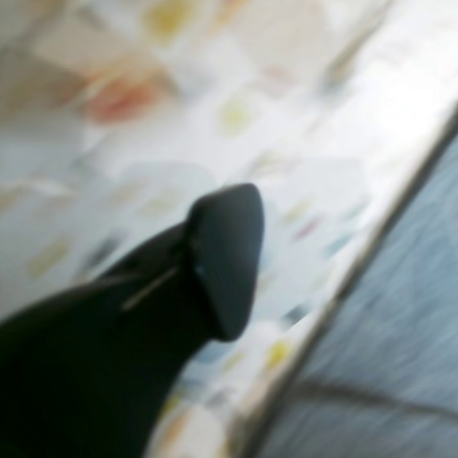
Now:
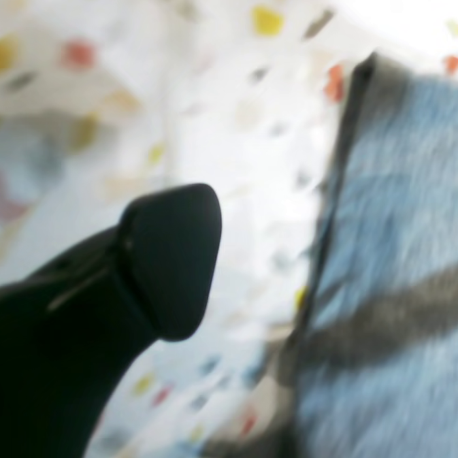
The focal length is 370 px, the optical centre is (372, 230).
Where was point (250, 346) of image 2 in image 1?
[392, 205]
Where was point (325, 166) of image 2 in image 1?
out of view
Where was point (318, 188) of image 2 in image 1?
out of view
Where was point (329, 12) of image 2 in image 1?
out of view
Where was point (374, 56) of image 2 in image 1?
out of view
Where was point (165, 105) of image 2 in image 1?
out of view
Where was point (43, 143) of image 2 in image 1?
out of view
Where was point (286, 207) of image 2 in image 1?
out of view
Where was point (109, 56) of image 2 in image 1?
out of view
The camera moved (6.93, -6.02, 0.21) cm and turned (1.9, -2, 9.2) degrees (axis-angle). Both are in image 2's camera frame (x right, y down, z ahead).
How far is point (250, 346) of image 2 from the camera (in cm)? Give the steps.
Same point in image 1: (392, 205)
Lens distortion: small
With the camera's turn undone = (392, 205) rotated by (-1.9, 2, -9.2) degrees = (402, 213)
Parallax in x = 402 - 250 = 152 px
Pixels from centre = 402 - 372 = 30 px
Depth = (focal length · move right - pixels from centre · move ahead) / parallax = (370 · 6.93 - 30 · 0.21) / 152 = (2564.1 - 6.3) / 152 = 2557.8 / 152 = 16.8 cm
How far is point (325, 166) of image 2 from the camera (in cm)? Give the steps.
Same point in image 1: out of view, so can't triangulate
Depth by eye ≈ 16.0 cm
